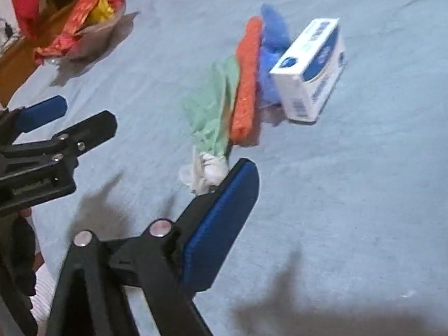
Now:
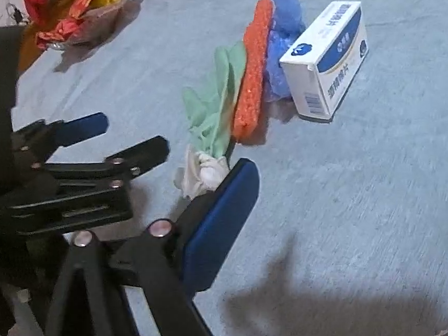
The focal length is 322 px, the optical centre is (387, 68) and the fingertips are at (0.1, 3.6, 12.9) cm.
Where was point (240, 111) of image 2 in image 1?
[236, 116]
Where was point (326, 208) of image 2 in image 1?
[312, 195]
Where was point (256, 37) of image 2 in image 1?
[248, 51]
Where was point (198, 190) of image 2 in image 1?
[202, 186]
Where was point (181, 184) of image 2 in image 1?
[187, 180]
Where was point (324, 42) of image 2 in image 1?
[308, 55]
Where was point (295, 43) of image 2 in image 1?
[282, 56]
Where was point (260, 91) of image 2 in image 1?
[253, 99]
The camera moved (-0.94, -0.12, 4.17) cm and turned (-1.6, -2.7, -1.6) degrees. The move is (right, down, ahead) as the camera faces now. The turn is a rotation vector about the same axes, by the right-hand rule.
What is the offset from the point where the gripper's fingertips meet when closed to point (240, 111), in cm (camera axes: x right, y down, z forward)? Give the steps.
Same point in image 1: (236, 116)
Lens distortion: too large to triangulate
Depth by eye ≈ 23.3 cm
Right of the camera ≈ -11.6 cm
Down from the camera ≈ 3.4 cm
From the fingertips = (right, down, depth) - fingertips = (-11.6, 3.4, 23.3) - (0.1, 3.6, 12.9) = (-11.7, -0.2, 10.4) cm
If I closed now, would that point be between the fingertips? no
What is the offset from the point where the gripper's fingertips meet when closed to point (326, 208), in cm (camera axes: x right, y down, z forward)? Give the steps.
Same point in image 1: (312, 195)
Lens distortion: significant, but it mostly cancels in the depth
Without the rotation = (312, 195) rotated by (1.6, 2.7, 1.6) degrees = (325, 182)
Parallax in y = 182 - 208 = -26 px
Pixels from centre = 182 - 68 = 114 px
Depth = (focal length * move down - pixels from centre * move ahead) / parallax = (322 * (-0.12) - 114 * 4.17) / (-26) = (-38.64 - 475.38) / (-26) = -514.02 / (-26) = 19.8 cm
Right of the camera ≈ -4.1 cm
Down from the camera ≈ 9.4 cm
From the fingertips = (right, down, depth) - fingertips = (-4.1, 9.4, 19.8) - (0.1, 3.6, 12.9) = (-4.2, 5.8, 6.9) cm
If I closed now, would that point be between the fingertips? no
